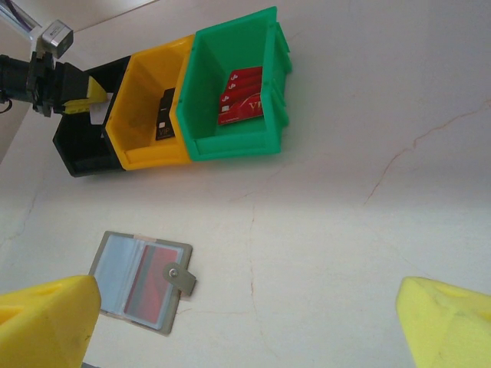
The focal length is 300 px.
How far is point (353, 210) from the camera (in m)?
0.306
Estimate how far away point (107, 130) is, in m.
0.415
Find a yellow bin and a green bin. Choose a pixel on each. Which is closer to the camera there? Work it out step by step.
Yellow bin: at (156, 70), depth ≈ 47.7 cm
Green bin: at (249, 41), depth ≈ 40.3 cm
Compare the depths: 40.3 < 47.7
Closer to the camera: green bin
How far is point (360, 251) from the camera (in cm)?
28.8
